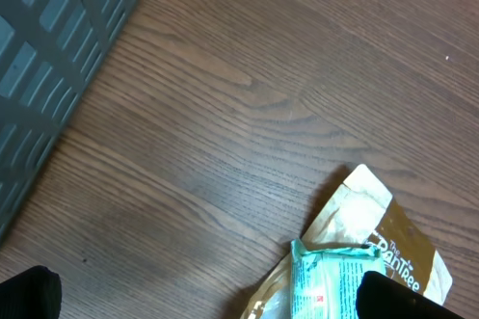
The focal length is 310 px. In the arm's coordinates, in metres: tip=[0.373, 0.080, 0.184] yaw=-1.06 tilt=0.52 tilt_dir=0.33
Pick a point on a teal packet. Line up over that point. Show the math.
Teal packet: pixel (328, 270)
Spot straight below the gripper: (184, 222)
Gap right in the image ≈ 0.115 m
Gap up in the image ≈ -0.035 m
Image right, in the arm's axes = (cos(yaw), sin(yaw)) = (cos(-1.06), sin(-1.06)) = (0.489, -0.872)
Image up, in the arm's axes = (-sin(yaw), cos(yaw)) = (0.872, 0.489)
Move = gap right · image right + gap up · image up = 0.115 · (0.489, -0.872) + (-0.035) · (0.872, 0.489) = (0.026, -0.117) m
Goal = tip + move = (0.373, 0.080) + (0.026, -0.117) = (0.399, -0.037) m
Length of the move = √(0.026² + (-0.117)²) = 0.120 m
Lined up before the move (within 0.02 m)? 0.120 ≥ 0.02, so no
